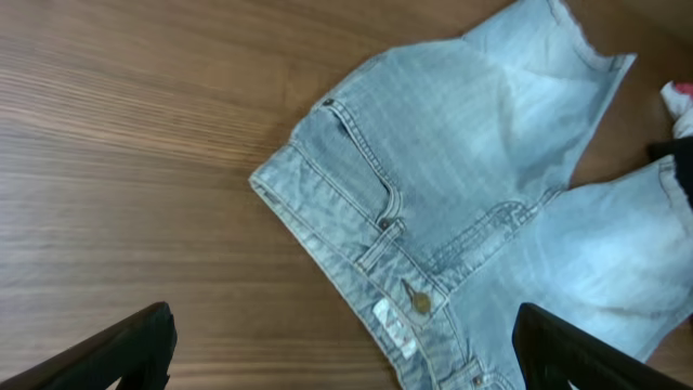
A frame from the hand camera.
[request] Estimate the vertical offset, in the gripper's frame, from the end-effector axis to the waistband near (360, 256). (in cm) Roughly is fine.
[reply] 10 cm down.
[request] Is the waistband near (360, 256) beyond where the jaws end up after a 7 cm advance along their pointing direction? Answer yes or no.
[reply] Yes.
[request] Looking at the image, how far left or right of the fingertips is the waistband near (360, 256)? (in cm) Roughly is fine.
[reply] 1 cm right.
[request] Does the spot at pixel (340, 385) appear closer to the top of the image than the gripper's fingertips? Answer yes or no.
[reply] No.
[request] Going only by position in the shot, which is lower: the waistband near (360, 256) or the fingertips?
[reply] The fingertips.
